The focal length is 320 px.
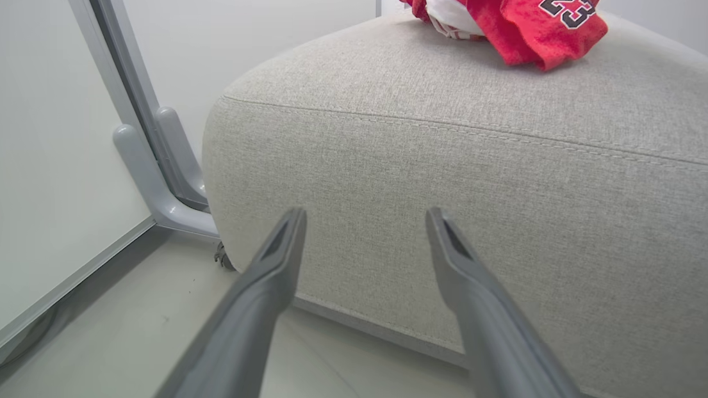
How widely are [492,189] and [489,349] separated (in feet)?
0.550

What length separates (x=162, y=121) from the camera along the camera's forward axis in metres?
0.565

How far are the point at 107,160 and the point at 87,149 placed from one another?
3.3cm

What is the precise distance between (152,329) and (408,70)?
20.44 inches

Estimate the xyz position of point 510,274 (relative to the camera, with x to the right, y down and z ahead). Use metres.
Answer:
(0.118, 0.056, 0.227)

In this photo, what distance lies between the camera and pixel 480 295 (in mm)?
68

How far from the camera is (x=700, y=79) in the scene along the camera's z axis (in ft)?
0.690

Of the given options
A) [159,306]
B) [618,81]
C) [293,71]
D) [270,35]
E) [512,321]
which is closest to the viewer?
[512,321]

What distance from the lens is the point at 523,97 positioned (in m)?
0.216

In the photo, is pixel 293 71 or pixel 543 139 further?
pixel 293 71

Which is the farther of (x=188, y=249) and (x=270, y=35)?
(x=270, y=35)

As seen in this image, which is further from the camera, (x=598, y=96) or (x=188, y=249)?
(x=188, y=249)

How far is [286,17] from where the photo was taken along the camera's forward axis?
81.5 centimetres

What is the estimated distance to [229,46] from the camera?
672 millimetres

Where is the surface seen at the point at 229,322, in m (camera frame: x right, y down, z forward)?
(-0.027, 0.027, 0.070)

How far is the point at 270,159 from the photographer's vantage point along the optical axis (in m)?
0.284

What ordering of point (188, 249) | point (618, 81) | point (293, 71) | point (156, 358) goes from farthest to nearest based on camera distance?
1. point (188, 249)
2. point (156, 358)
3. point (293, 71)
4. point (618, 81)

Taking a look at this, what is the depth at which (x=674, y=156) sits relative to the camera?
172 millimetres

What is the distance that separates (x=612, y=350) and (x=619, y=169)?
146mm

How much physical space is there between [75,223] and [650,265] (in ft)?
2.180

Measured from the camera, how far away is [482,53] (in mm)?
270

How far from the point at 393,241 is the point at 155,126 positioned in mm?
510

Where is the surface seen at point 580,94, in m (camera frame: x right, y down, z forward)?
(0.162, -0.075, 0.209)
